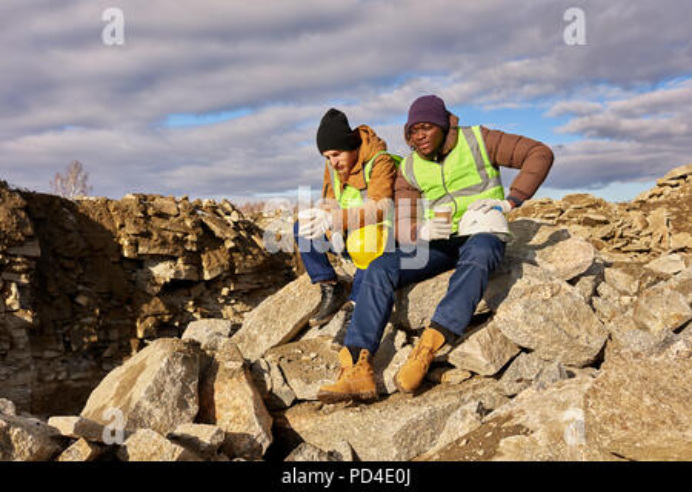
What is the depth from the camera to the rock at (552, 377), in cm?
419.5
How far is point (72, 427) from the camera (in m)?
3.501
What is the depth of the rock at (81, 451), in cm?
324.4
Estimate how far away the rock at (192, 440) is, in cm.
367.4
